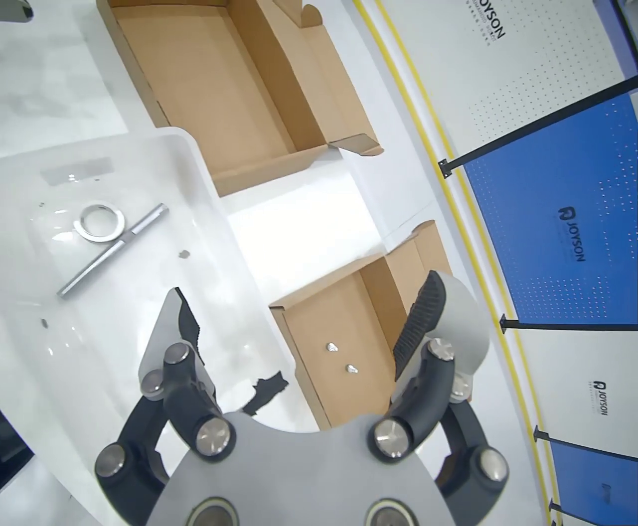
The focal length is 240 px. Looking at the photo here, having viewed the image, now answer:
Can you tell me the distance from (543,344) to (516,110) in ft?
5.073

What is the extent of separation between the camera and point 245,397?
0.326 metres

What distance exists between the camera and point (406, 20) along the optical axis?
1.312 m

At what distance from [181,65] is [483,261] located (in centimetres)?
197.9

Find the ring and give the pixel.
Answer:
(99, 221)

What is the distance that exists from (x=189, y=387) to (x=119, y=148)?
262 millimetres

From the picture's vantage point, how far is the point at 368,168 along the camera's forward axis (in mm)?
1263

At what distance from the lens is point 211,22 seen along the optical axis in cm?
36.2

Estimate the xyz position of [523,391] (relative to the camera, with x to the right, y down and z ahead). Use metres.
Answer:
(1.712, 1.082, 1.812)

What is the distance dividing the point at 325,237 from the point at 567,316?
1890mm

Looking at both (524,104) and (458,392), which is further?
(524,104)

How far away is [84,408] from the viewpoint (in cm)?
24.0

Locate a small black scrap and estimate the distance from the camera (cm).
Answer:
(263,390), 33.9 cm

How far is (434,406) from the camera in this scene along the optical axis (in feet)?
0.211

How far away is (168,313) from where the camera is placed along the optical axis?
3.79 inches

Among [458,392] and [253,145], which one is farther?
[253,145]

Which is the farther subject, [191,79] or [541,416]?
[541,416]

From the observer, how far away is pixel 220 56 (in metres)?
0.365

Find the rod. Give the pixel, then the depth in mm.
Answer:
[114, 249], 273 mm

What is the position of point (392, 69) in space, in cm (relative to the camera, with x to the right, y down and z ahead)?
(49.3, -116.4, 141.2)
